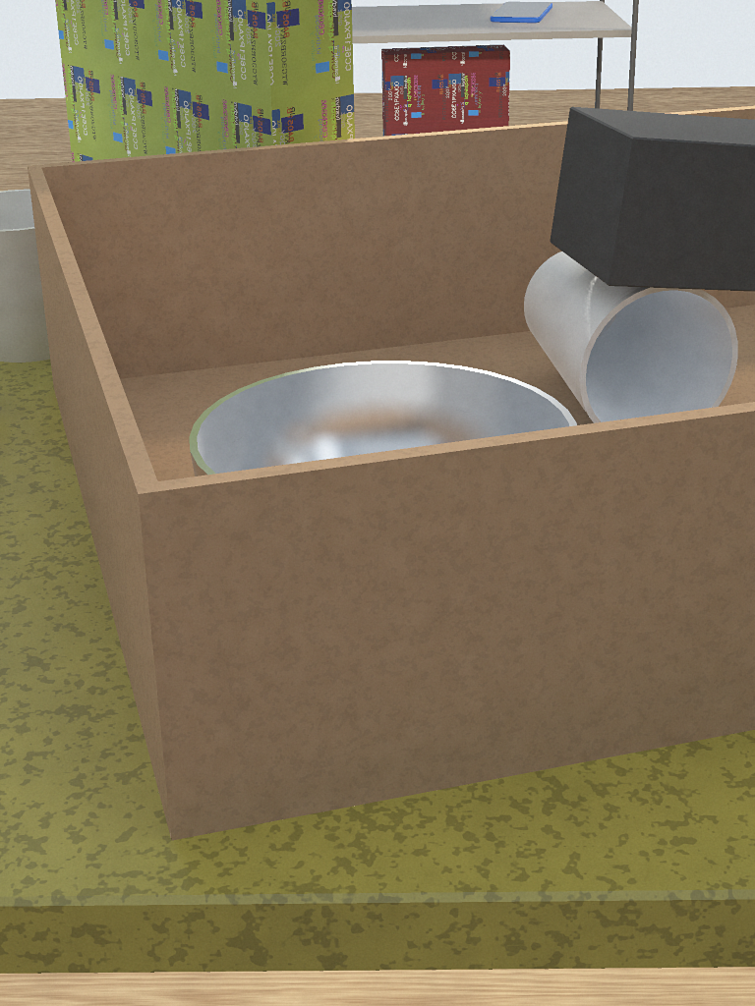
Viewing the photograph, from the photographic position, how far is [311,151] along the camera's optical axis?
31.56 inches

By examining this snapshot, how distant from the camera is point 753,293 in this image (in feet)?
2.99

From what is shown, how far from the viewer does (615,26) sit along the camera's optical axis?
2290mm

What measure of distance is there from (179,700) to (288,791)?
2.01 inches

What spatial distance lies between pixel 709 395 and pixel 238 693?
0.36 metres

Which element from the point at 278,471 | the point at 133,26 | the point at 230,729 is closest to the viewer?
the point at 278,471

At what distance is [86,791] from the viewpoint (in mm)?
501

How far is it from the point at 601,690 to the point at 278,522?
13.0cm

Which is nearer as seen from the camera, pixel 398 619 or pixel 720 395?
pixel 398 619

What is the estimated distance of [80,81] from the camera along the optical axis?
92.1 centimetres

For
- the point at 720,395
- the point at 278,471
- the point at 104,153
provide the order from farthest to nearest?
the point at 104,153, the point at 720,395, the point at 278,471

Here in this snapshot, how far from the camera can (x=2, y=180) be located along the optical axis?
4189 mm

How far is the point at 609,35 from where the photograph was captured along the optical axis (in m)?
2.26

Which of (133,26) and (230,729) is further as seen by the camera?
(133,26)

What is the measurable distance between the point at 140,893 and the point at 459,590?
131mm

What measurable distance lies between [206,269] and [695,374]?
0.858 feet

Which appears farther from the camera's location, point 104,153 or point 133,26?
point 104,153

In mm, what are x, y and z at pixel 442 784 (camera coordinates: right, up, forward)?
(21, -92, 498)

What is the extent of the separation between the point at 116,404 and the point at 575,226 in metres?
0.31

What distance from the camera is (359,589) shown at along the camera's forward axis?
458mm

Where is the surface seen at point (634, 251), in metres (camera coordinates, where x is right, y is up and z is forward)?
(0.114, 0.112, 0.678)

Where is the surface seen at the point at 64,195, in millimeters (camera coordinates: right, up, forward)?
(-159, 156, 776)

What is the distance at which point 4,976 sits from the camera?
4.744ft
